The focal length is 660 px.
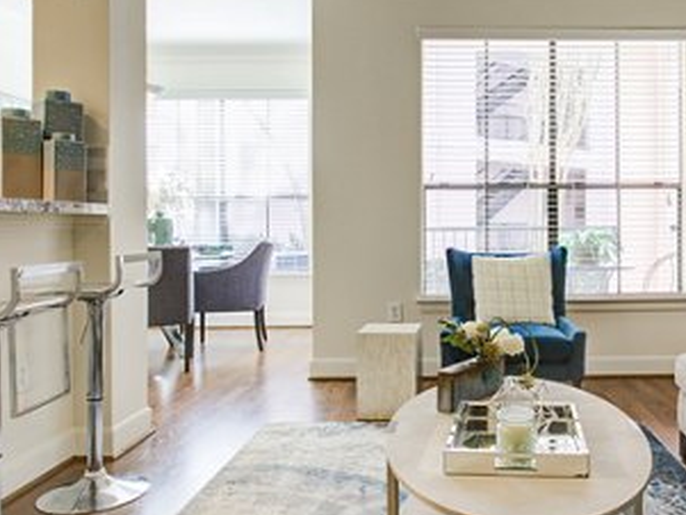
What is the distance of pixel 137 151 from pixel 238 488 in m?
1.64

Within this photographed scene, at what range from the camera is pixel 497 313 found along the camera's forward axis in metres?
3.71

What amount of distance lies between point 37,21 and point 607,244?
3.41 m

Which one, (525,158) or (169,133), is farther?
(169,133)

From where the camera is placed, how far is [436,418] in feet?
6.94

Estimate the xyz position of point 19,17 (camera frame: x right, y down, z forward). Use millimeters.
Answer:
(-2694, -2074, 6149)

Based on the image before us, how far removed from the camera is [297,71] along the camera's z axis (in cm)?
675

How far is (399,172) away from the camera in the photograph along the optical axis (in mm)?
4300

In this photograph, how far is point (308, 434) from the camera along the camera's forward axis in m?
3.33

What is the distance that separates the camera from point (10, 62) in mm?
6131

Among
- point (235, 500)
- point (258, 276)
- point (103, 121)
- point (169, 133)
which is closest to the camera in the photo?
point (235, 500)

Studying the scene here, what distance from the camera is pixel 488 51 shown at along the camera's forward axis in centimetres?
425

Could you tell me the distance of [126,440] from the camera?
10.8 feet

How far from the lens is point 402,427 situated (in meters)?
2.05

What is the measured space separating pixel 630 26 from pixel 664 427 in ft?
8.38

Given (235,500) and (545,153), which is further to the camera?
(545,153)

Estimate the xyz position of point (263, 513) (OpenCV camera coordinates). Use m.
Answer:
(-0.26, 0.90, 2.48)

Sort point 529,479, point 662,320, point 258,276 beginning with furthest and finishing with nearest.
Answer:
1. point 258,276
2. point 662,320
3. point 529,479

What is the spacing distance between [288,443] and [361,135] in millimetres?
2025

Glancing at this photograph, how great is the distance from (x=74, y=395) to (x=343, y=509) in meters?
1.44

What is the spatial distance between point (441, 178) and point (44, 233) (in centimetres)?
237

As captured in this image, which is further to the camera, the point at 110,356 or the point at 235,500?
the point at 110,356

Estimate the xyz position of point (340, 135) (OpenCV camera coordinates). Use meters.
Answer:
(0.01, -0.80, 4.34)
